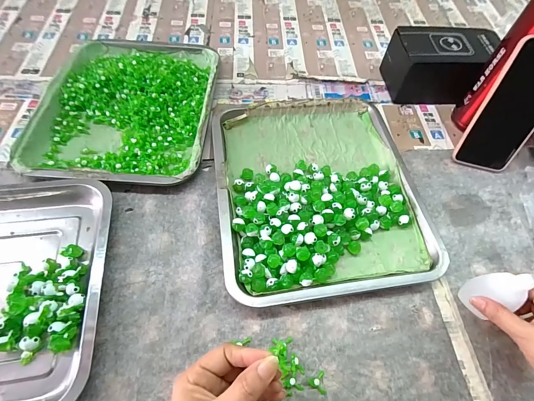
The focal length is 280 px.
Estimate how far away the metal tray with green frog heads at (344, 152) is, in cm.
38.2
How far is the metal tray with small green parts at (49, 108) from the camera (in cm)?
43.9
